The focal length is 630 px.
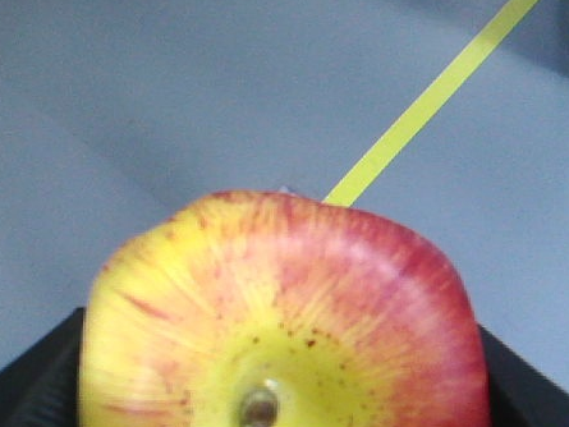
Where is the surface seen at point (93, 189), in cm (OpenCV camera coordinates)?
(-42.9, -5.4, 142.1)

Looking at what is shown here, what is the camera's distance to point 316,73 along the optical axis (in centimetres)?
146.7

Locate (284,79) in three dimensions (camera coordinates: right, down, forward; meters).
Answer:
(-0.001, -0.314, 1.478)

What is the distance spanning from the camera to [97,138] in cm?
149.9

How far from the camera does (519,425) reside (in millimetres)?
87

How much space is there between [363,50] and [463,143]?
1.145ft

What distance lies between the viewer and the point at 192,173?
4.564 feet

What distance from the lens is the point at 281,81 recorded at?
4.846 feet

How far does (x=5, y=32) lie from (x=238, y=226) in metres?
1.914

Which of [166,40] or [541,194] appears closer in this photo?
[541,194]

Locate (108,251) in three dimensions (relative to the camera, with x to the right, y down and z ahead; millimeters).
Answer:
(-371, 79, 1329)

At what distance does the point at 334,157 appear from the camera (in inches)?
52.64

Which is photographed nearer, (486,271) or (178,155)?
(486,271)

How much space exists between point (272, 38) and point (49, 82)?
593 mm

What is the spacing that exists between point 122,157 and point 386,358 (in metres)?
1.417

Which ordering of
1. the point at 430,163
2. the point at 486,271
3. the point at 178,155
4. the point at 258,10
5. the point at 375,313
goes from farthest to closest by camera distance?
the point at 258,10, the point at 178,155, the point at 430,163, the point at 486,271, the point at 375,313

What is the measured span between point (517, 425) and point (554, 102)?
134.1 cm

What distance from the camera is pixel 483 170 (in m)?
1.253

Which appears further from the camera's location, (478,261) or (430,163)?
(430,163)

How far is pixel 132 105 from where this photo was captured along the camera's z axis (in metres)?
1.532

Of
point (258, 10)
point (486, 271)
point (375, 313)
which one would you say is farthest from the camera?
point (258, 10)

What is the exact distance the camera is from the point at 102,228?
4.471 feet

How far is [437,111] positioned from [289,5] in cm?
51.1
